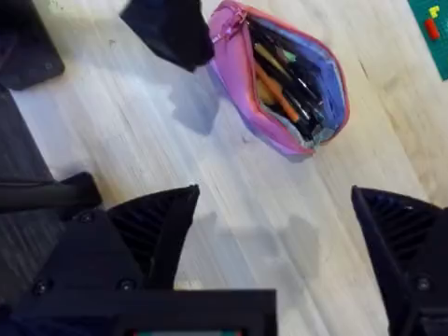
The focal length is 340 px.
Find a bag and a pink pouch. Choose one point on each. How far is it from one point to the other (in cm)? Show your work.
Bag: at (256, 41), depth: about 43.2 cm
Pink pouch: at (233, 62), depth: about 40.5 cm
Offset across the image: about 4.2 cm
Depth offset = 43.2 - 40.5 = 2.7 cm
Straight-line distance = sqrt(offset across the image^2 + depth offset^2) = sqrt(4.2^2 + 2.7^2) = 5.0 cm
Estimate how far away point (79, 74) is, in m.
0.44
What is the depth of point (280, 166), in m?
0.48
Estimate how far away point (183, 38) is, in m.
0.24
